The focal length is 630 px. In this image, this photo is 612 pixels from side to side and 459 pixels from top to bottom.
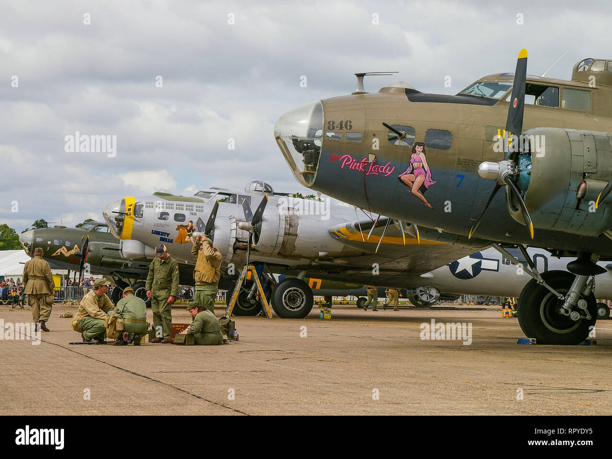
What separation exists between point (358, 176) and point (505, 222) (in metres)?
2.79

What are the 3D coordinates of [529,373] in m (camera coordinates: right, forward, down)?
(3.07, 8.70, 1.98)

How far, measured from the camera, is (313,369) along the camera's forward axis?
8805 mm

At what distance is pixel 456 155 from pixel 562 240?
2649 millimetres

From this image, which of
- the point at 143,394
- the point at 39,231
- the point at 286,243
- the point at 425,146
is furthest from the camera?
the point at 39,231

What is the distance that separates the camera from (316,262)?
2339cm

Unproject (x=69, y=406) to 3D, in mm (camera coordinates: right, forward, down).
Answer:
(-2115, 5630, 1578)

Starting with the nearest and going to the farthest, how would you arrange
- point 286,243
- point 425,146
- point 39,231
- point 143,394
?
point 143,394 → point 425,146 → point 286,243 → point 39,231

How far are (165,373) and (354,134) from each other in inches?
210

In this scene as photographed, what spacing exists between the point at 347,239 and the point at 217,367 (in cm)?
1394

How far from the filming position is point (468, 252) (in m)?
22.3

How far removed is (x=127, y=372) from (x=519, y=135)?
677 cm

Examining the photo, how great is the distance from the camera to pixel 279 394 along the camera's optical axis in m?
6.55

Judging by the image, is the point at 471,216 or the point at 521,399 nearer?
the point at 521,399

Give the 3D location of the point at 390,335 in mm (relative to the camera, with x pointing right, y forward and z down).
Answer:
(2222, 16538, 2765)

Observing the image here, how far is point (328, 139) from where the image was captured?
11.0 m

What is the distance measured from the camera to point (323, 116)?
11.1 meters

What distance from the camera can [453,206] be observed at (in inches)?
438

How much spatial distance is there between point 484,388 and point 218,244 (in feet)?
50.7

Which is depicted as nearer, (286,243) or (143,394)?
(143,394)

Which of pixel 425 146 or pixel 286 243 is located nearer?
pixel 425 146

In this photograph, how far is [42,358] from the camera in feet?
31.8

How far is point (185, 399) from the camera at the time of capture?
6106mm
